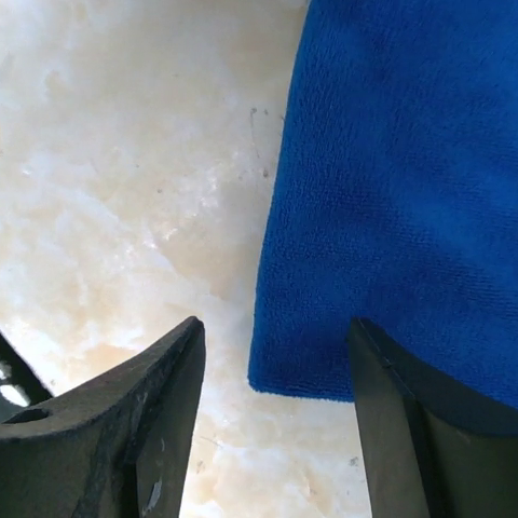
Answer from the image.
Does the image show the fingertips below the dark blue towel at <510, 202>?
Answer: Yes.
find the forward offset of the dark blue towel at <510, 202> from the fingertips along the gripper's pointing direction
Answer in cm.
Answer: Roughly 3.1 centimetres ahead of the tips.
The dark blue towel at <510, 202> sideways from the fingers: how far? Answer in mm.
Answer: 75 millimetres to the right, roughly.
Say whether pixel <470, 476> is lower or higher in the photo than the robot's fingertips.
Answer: In the photo, pixel <470, 476> appears lower than the robot's fingertips.
